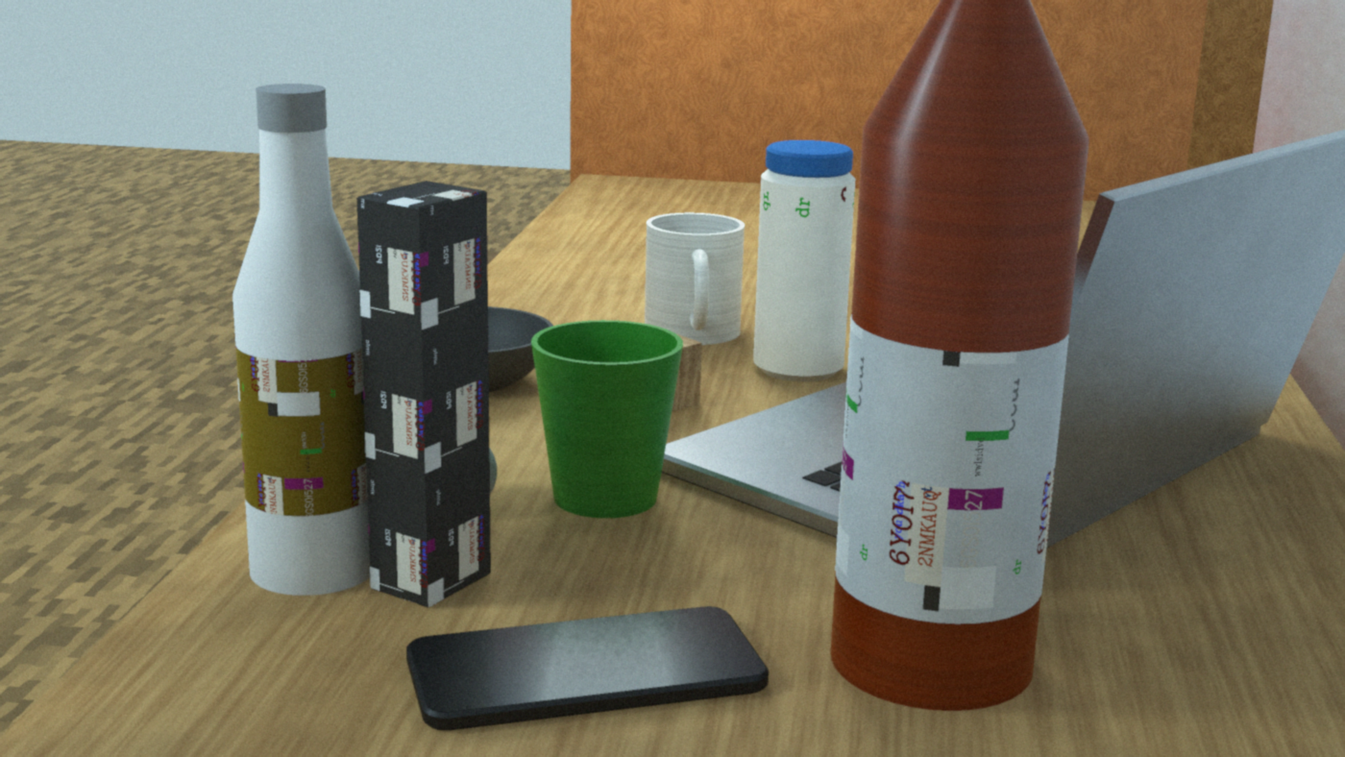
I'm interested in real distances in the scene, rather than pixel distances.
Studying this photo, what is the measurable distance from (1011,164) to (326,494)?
34.5 cm

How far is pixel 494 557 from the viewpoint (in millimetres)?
806

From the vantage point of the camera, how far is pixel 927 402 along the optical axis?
0.635 metres

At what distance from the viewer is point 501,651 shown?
696mm

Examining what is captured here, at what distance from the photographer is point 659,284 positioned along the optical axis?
3.780 ft

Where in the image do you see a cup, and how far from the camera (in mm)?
(606, 412), 829 mm

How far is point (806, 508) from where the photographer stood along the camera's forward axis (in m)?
0.848

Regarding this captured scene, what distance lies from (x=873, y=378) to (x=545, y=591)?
8.33 inches

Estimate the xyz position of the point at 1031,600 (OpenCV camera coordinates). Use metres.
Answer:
(0.149, 0.092, 0.676)

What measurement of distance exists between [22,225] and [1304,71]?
3897 millimetres

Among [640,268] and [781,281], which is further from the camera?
[640,268]

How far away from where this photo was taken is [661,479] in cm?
91.0

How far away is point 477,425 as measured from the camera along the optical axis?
756mm

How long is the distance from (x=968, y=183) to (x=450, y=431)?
268mm

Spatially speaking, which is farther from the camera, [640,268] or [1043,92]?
[640,268]

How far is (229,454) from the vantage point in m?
2.915

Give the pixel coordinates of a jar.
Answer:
(803, 259)

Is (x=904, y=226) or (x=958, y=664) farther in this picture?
(x=958, y=664)

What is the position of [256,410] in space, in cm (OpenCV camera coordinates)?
(-18.8, 1.5, 73.7)
